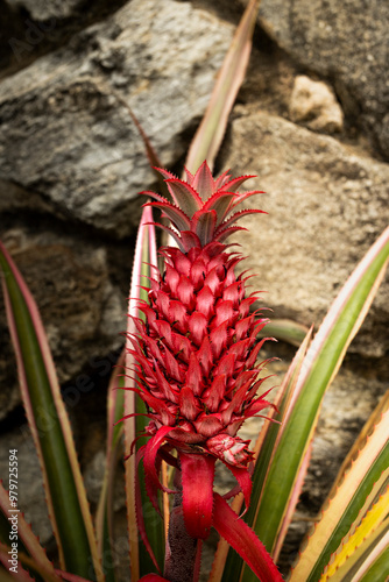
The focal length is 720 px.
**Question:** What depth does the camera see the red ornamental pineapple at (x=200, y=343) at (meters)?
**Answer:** Its depth is about 0.42 meters.

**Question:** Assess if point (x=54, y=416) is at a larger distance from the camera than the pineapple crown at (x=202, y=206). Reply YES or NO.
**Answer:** YES

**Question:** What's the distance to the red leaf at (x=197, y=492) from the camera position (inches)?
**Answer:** 16 inches or so.

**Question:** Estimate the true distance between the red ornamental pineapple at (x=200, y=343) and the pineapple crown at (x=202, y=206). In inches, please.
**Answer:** Roughly 3 inches.

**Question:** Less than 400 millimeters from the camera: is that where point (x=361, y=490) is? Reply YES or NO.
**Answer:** NO

